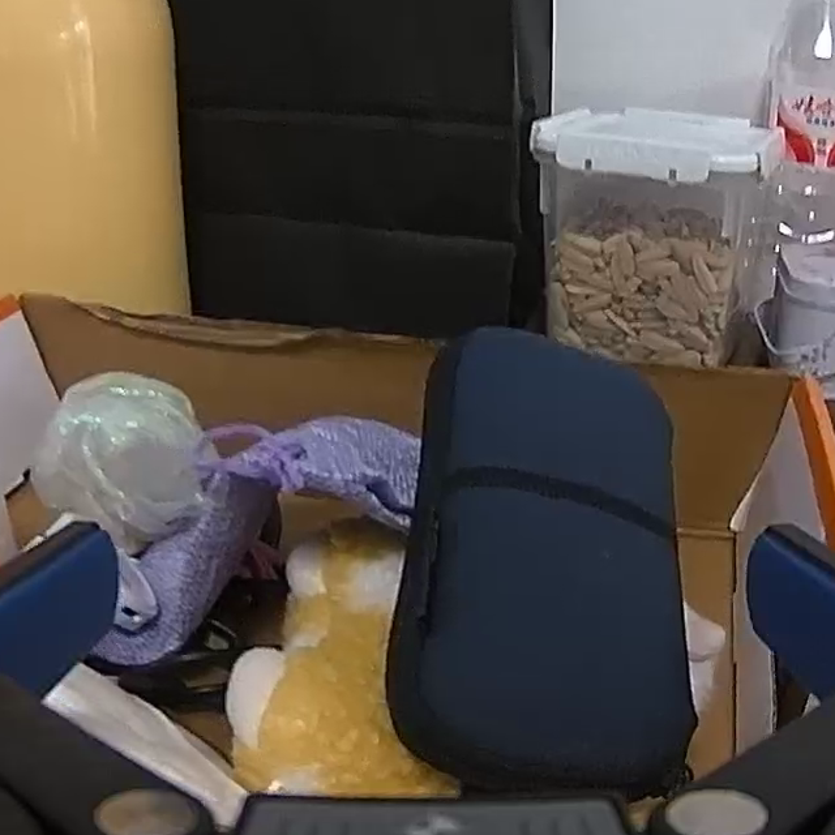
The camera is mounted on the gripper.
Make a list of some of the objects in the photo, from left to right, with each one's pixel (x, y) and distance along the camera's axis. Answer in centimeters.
- yellow plush toy: [309, 716]; 19.8 cm
- purple fabric pouch: [371, 467]; 22.7 cm
- clear plastic food container: [650, 214]; 47.4 cm

